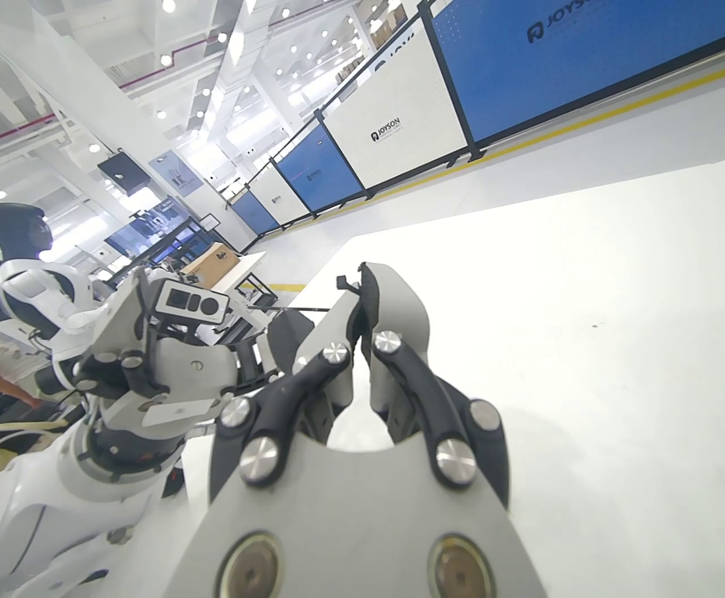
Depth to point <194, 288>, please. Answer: 248 mm
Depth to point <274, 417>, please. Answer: 64 mm
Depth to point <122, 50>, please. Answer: 3408 mm
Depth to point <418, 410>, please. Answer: 70 mm
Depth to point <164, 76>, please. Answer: 3812 mm
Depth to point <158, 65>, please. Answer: 3694 mm
